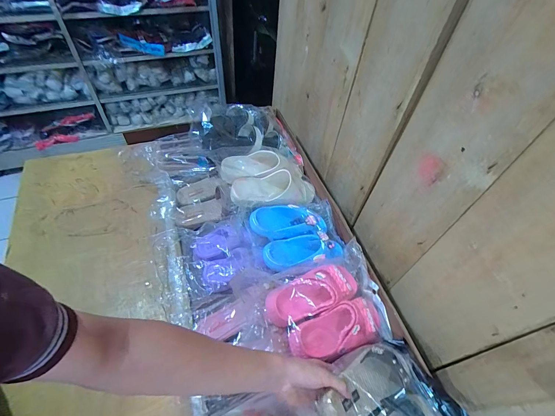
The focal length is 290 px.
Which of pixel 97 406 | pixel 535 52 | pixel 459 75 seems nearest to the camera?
pixel 535 52

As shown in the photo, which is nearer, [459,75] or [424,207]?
[459,75]

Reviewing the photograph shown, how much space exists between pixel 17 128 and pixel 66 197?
3.915 ft

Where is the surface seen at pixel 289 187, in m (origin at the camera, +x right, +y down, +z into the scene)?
(0.031, -0.054, 0.760)

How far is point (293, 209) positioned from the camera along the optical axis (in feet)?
2.442

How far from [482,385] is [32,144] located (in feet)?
7.173

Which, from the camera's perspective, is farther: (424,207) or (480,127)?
(424,207)

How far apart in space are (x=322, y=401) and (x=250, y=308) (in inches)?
9.53

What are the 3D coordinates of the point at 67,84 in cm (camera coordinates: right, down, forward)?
(-109.1, -64.2, 151.1)

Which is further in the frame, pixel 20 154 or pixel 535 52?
pixel 20 154

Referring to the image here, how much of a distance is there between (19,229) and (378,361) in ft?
2.911

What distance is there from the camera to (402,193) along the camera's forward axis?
649 millimetres

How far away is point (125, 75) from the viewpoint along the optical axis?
156.5cm

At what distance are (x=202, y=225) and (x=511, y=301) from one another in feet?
2.084

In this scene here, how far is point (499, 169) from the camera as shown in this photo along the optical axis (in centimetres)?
44.2

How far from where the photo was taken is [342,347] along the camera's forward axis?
21.70 inches

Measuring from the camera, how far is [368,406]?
0.484 m

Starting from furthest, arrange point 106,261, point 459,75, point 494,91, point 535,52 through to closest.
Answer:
point 106,261 → point 459,75 → point 494,91 → point 535,52

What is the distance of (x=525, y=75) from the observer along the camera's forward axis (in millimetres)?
384

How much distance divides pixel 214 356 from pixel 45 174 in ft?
2.647

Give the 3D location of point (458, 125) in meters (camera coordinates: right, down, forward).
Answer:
(0.304, -0.139, 0.487)

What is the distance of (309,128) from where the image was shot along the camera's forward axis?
3.359 feet

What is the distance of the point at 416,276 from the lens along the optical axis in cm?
66.6
